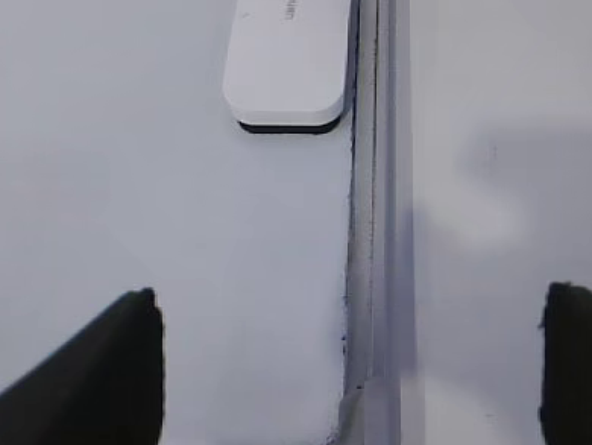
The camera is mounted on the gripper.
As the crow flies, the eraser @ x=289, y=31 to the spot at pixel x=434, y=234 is 12.9 centimeters.
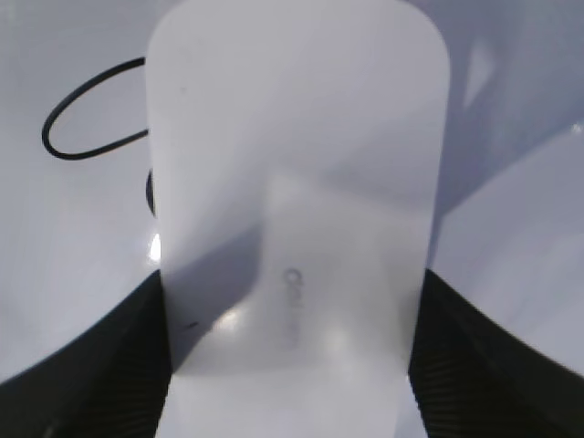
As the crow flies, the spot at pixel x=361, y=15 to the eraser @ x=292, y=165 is 3.1 centimeters.
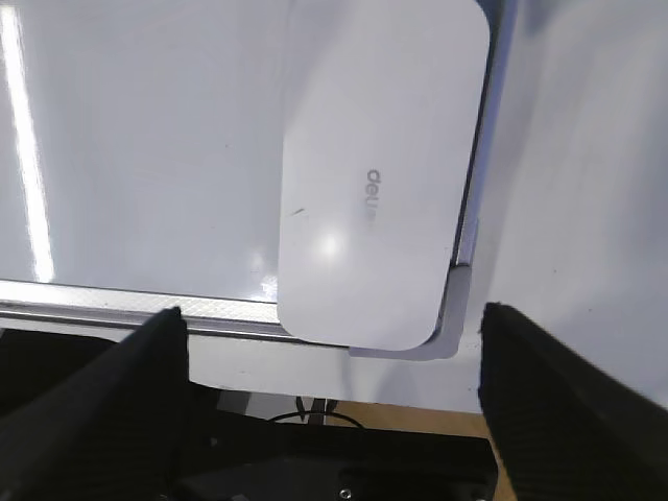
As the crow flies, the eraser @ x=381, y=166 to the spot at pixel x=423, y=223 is 2.7 centimeters.
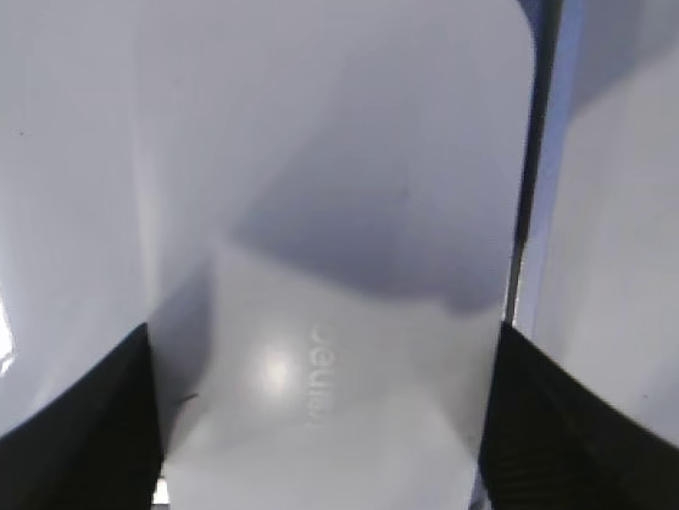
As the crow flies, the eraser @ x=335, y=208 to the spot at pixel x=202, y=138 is 2.2 centimeters.
